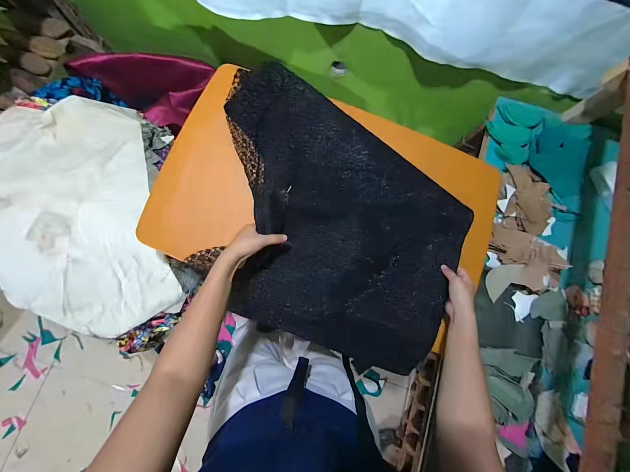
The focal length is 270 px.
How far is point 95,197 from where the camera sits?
67.1 centimetres

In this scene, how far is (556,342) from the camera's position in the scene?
0.690 meters

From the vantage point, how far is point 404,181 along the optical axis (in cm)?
60.3

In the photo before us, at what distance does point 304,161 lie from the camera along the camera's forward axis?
1.799 ft

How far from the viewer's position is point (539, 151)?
770mm

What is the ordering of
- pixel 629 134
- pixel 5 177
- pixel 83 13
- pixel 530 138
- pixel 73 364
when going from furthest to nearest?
pixel 73 364, pixel 83 13, pixel 530 138, pixel 5 177, pixel 629 134

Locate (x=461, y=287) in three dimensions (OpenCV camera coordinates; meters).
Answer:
(0.281, 0.099, 0.520)

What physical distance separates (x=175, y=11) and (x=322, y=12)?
651mm

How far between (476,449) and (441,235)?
0.387 meters

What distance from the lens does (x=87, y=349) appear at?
48.85 inches

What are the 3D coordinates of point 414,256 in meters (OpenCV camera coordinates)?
(0.221, 0.045, 0.601)

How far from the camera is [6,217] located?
2.119 feet

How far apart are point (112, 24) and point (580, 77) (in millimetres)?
1672

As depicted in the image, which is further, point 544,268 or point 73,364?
point 73,364

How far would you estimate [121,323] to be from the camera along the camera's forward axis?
754 millimetres

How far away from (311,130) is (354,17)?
476 mm

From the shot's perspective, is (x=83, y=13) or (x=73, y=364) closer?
(x=83, y=13)

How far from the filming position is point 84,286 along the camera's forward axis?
69.9cm

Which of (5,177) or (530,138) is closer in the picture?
(5,177)

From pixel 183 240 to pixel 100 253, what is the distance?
0.203 m

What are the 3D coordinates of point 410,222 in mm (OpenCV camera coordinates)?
(213, -30, 608)

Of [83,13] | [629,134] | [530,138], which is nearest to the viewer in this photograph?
[629,134]

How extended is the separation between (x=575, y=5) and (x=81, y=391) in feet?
7.028
